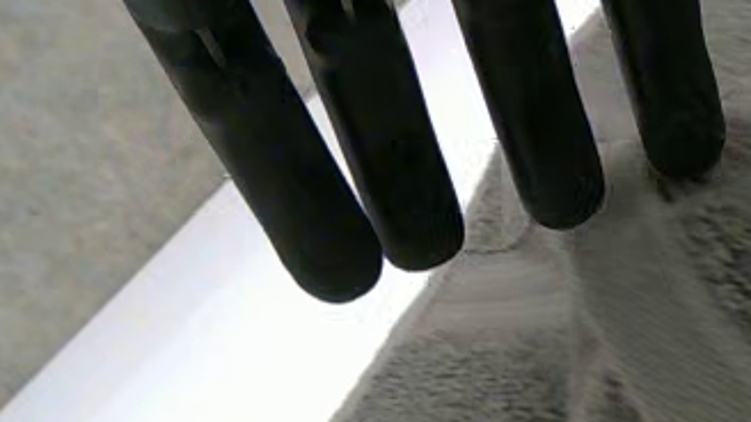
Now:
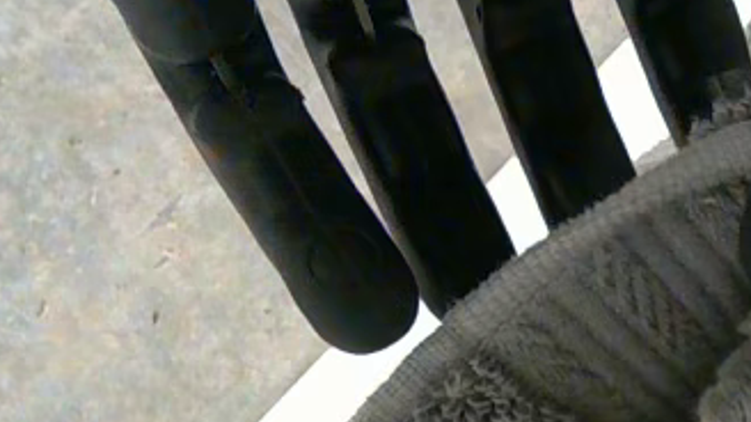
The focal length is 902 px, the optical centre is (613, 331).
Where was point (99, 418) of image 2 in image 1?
[116, 105]
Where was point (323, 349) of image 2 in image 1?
hidden
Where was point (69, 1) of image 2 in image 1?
out of view
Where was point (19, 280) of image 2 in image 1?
out of view
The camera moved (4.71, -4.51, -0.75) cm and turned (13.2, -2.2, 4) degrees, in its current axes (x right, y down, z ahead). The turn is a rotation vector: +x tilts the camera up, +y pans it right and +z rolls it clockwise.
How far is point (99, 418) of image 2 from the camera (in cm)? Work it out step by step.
Match in image 1: (116, 105)
Lens distortion: small
With the camera's turn undone = (116, 105) rotated by (-13.2, 2.2, -4) degrees = (165, 352)
Shift in x = 165 - 99 = 66 px
Pixels from centre = 165 - 613 = -448 px
Depth = (focal length * move right - pixels from centre * move ahead) / shift = (902 * 4.71 - (-448) * (-0.75)) / 66 = (4248.42 - 336) / 66 = 3912.42 / 66 = 59.3 cm
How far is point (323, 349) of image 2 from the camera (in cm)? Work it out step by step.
Match in image 1: hidden, so can't triangulate
Estimated depth ≈ 66.0 cm
